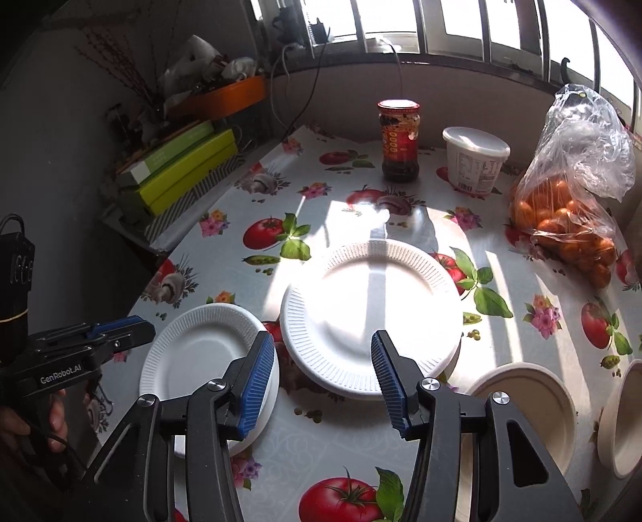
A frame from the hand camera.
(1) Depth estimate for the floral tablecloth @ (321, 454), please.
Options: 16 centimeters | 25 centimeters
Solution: 16 centimeters
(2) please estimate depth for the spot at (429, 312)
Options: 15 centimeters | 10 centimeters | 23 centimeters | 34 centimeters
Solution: 23 centimeters
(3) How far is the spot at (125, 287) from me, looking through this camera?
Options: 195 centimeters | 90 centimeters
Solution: 90 centimeters
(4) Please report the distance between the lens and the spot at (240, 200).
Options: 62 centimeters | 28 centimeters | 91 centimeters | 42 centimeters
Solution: 42 centimeters
